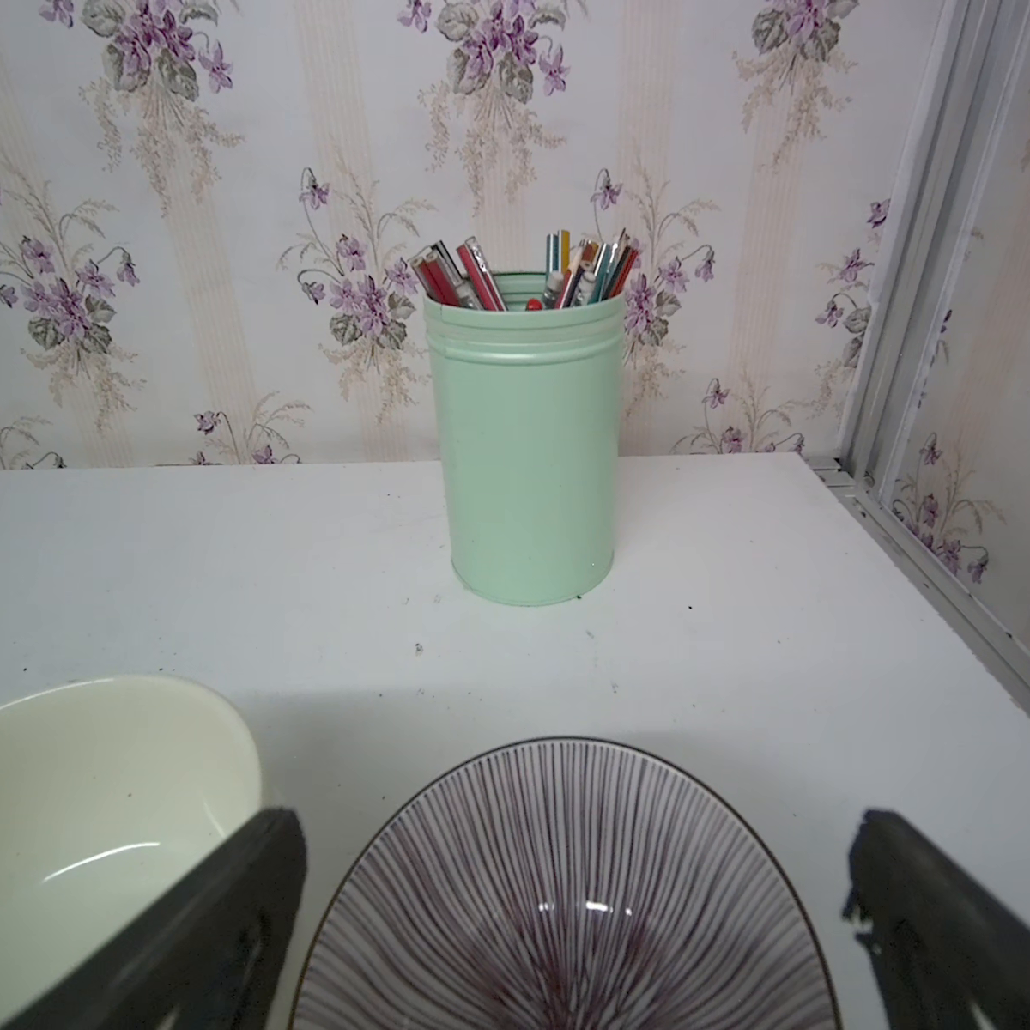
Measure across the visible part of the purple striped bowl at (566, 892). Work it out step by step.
Physical span ≈ 10.8 cm
Edge pixels: (342, 883), (790, 883)
Span in pixels = 790 − 342 = 448 px
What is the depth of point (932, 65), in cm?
41.3
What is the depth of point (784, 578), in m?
0.360
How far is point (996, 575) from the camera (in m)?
0.412
